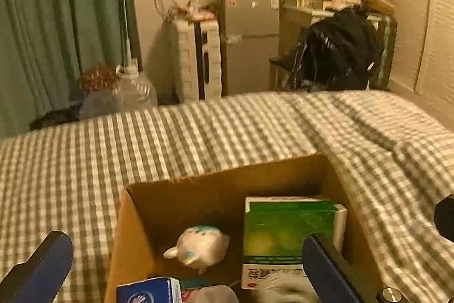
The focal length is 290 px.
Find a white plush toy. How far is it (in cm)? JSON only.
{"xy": [200, 247], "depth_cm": 27.8}
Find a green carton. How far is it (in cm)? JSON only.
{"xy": [287, 231], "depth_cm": 22.1}
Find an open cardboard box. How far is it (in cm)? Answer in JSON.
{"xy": [124, 254], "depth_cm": 24.1}
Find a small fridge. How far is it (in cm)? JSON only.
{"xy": [249, 40], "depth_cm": 176.3}
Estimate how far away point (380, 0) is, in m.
1.735
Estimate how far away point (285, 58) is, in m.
1.479
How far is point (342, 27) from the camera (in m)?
1.062
